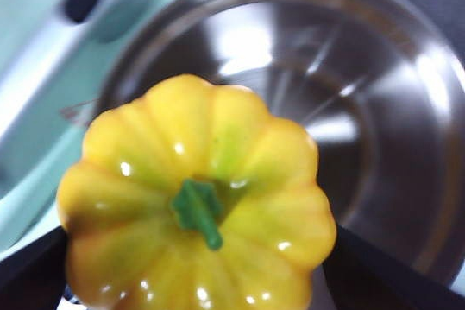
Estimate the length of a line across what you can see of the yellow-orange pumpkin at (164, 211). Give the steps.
Physical size ≈ 6.6 cm
Opposite edges: (59, 211), (329, 211)
Size in the image = 329 - 59 = 270 px
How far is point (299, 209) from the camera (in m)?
0.09
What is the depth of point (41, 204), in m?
0.25
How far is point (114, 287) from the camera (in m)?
0.09
